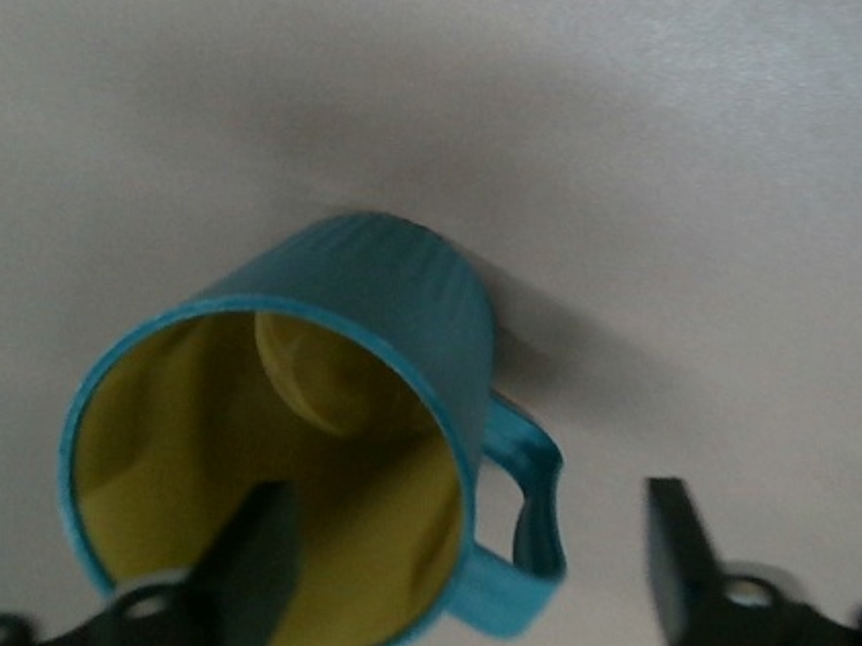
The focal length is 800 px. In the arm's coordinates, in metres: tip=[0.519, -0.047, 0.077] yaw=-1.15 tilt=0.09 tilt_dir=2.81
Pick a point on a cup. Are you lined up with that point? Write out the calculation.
Cup: at (333, 370)
Going straight down, the gripper lands at: (470, 509)
Gap right in the picture ≈ -0.048 m
Gap up in the picture ≈ 0.003 m
Picture right, in the arm's axes = (cos(yaw), sin(yaw)) = (cos(-1.15), sin(-1.15)) = (0.408, -0.913)
Picture up, in the arm's axes = (-sin(yaw), cos(yaw)) = (0.913, 0.408)
Move = gap right * picture right + gap up * picture up = -0.048 * (0.408, -0.913) + 0.003 * (0.913, 0.408) = (-0.017, 0.045) m
Target = tip + move = (0.519, -0.047) + (-0.017, 0.045) = (0.502, -0.002) m
Distance to move = sqrt((-0.017)^2 + 0.045^2) = 0.048 m
Lined up (within 0.02 m)? 0.048 >= 0.02, so no
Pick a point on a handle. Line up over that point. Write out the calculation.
Handle: at (501, 595)
Going straight down, the gripper lands at: (470, 509)
Gap right in the picture ≈ 0.006 m
Gap up in the picture ≈ -0.020 m
Picture right, in the arm's axes = (cos(yaw), sin(yaw)) = (cos(-1.15), sin(-1.15)) = (0.408, -0.913)
Picture up, in the arm's axes = (-sin(yaw), cos(yaw)) = (0.913, 0.408)
Move = gap right * picture right + gap up * picture up = 0.006 * (0.408, -0.913) + (-0.020) * (0.913, 0.408) = (-0.016, -0.014) m
Target = tip + move = (0.519, -0.047) + (-0.016, -0.014) = (0.503, -0.061) m
Distance to move = sqrt((-0.016)^2 + (-0.014)^2) = 0.021 m
Lined up to begin with (within 0.02 m)? 0.021 >= 0.02, so no
